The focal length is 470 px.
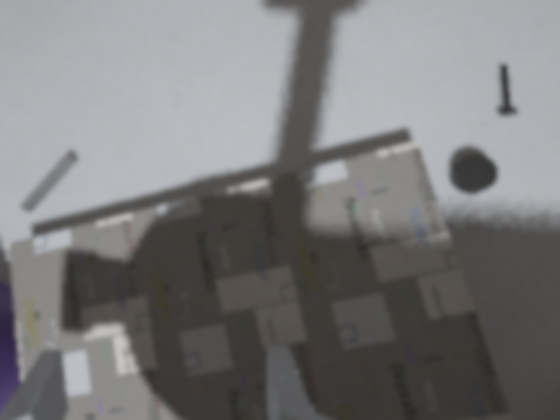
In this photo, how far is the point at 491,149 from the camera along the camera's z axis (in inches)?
9.07

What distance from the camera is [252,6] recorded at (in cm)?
24.6

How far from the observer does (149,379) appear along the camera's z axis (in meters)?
0.209

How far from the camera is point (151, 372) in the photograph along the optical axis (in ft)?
0.686

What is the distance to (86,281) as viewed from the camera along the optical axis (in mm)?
215

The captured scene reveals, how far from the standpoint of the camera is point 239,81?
0.797 feet

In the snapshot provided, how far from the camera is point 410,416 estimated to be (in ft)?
0.657

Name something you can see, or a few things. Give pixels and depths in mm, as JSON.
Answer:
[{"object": "book", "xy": [252, 283], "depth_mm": 209}, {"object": "bolt", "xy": [506, 94], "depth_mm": 227}, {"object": "cap", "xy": [473, 175], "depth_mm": 218}]
